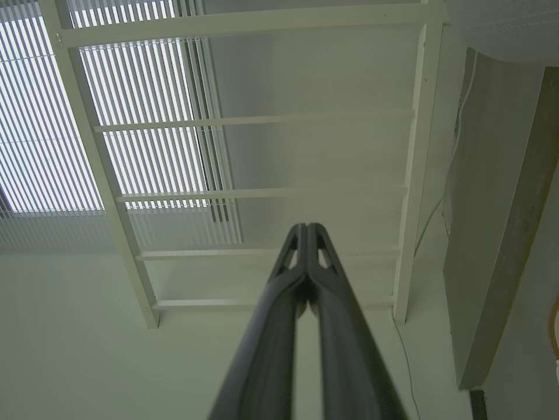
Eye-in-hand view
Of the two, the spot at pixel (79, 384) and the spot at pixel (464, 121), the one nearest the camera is the spot at pixel (464, 121).
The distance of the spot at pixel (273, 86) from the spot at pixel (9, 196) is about 1.24 m.
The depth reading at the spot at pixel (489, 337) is 0.73 m.
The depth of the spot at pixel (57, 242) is 1.30 m.
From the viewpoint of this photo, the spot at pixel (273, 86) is 0.92 m away.
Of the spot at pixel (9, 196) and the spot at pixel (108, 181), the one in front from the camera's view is the spot at pixel (108, 181).
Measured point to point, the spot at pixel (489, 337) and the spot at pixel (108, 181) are 1.15 m apart.
